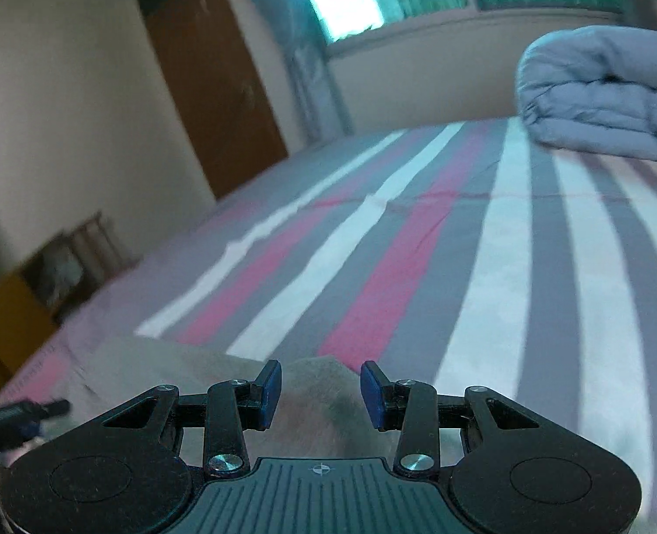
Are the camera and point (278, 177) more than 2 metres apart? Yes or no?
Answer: no
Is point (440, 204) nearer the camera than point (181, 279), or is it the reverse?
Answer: point (440, 204)
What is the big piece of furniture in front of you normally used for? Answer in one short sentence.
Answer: It is normally used for sleeping or resting on.
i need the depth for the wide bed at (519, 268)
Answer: ~0.238 metres
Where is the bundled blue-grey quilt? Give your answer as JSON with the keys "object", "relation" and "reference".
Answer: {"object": "quilt", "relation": "on", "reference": "bed"}
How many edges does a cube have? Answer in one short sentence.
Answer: A cube has 12 edges.
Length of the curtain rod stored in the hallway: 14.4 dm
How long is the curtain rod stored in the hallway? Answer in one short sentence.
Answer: The curtain rod is 14.4 dm long.
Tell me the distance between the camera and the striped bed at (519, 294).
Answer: ~0.214 metres
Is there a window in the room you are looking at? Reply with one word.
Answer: Yes
